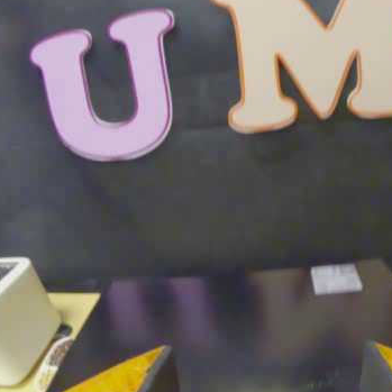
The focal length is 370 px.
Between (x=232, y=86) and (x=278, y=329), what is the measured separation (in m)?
0.464

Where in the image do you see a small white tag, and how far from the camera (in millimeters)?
(336, 280), 357 millimeters

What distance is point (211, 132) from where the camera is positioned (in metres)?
0.642

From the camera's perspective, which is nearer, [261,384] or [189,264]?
[261,384]

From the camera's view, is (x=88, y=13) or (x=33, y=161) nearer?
(x=88, y=13)

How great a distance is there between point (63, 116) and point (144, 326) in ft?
1.711

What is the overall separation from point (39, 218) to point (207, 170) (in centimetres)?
40.7

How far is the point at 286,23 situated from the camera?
0.540 meters

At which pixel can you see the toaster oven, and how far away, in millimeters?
(246, 329), 307 millimeters

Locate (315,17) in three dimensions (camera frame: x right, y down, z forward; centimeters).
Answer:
(18.2, -34.8, 52.6)

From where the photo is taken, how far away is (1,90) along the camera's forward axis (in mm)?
693

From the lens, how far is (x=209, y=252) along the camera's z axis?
73.3cm

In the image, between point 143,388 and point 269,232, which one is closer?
point 143,388

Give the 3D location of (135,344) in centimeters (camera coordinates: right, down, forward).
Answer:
(-6.1, 15.3, 31.0)

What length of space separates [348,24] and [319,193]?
35.7 centimetres

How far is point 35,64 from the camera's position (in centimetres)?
65.9

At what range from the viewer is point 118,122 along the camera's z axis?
0.670m

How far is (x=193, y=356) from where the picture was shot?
28.4cm

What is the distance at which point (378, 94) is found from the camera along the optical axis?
556 millimetres
